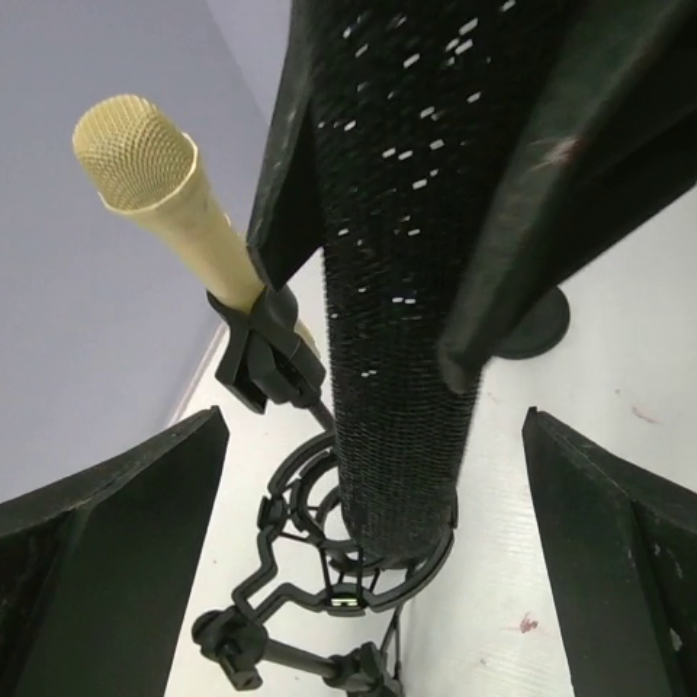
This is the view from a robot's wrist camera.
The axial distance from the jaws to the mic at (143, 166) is 0.14 m.
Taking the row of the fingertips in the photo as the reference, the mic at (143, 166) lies above it.
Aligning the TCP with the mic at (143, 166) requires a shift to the left.
